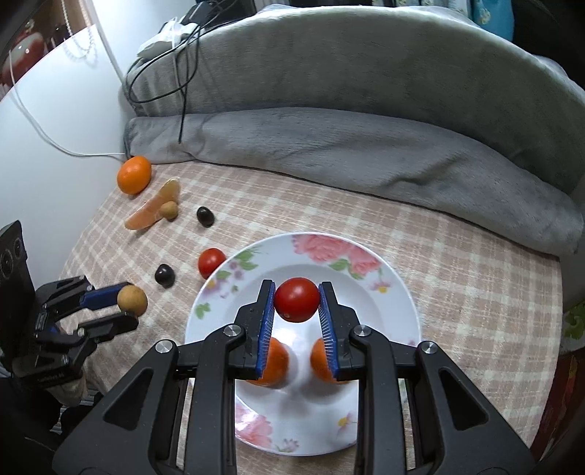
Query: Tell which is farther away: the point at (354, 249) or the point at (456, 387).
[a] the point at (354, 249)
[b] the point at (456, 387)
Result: a
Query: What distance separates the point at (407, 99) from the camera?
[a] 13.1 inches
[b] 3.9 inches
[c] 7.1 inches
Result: c
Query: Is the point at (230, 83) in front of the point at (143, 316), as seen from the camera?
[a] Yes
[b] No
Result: b
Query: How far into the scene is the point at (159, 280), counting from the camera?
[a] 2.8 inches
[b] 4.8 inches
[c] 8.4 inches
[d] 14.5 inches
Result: c
